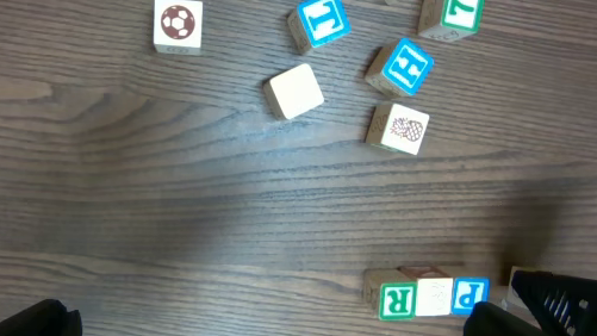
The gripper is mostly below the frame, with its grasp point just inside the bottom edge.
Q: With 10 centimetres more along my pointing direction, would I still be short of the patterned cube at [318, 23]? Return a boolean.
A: True
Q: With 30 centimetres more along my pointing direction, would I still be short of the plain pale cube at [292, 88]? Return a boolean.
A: False
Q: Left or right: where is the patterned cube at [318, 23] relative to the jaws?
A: Right.
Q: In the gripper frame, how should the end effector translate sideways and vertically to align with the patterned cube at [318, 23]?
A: Right by 4.1 centimetres, up by 5.7 centimetres.
